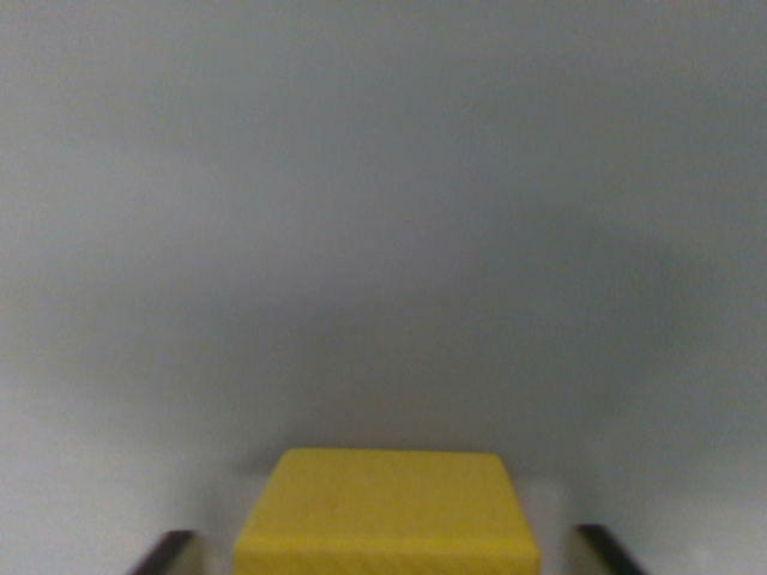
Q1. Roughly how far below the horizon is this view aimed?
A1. approx. 85°

